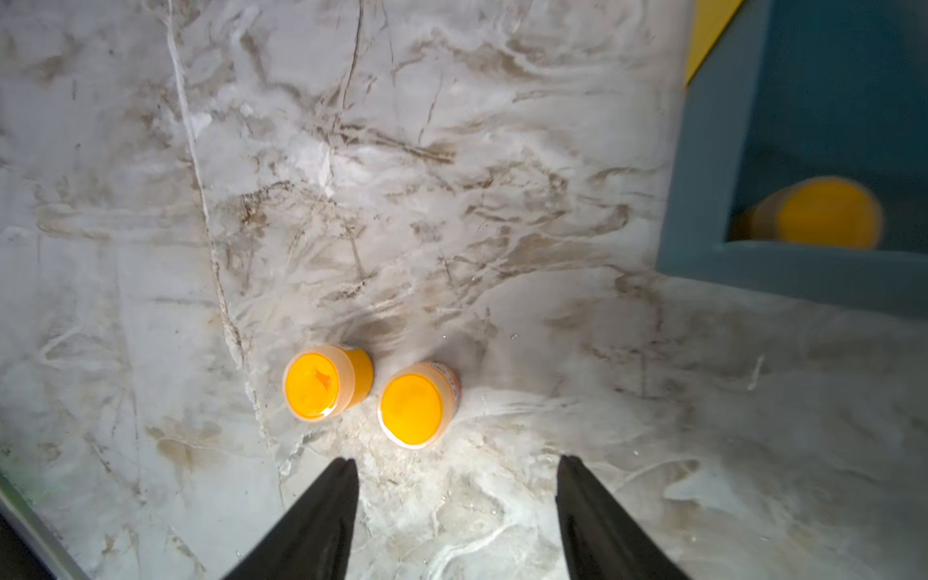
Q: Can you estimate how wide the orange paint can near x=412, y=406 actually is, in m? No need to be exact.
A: 0.03
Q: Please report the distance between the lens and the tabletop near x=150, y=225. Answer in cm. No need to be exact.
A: 23
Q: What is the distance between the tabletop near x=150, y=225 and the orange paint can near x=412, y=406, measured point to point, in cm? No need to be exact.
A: 23
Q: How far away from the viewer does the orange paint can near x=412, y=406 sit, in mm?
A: 145
